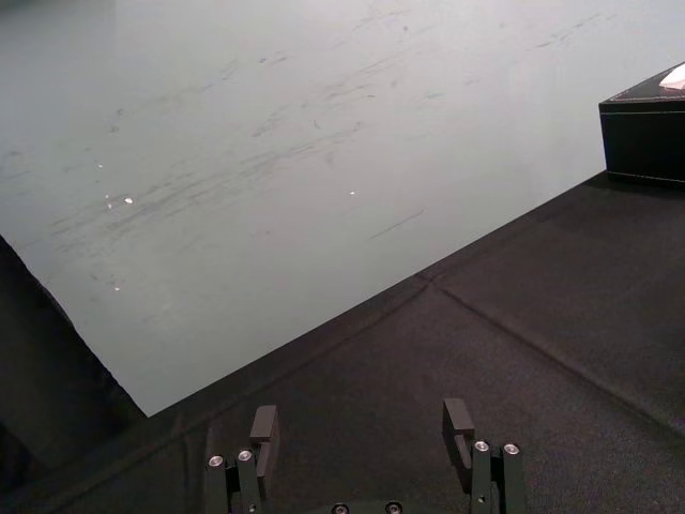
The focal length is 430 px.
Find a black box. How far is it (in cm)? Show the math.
Pixel: (647, 134)
Edge pixels: (641, 81), (641, 179)
Apparent span = 179 − 81 = 98 px
Actual span ≈ 11.3 cm
Distance = focal length × actual span / apparent span = 430 × 11.3 / 98 = 49.6 cm
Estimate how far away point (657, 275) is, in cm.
36.3
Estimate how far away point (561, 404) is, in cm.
30.3
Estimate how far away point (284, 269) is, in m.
0.729
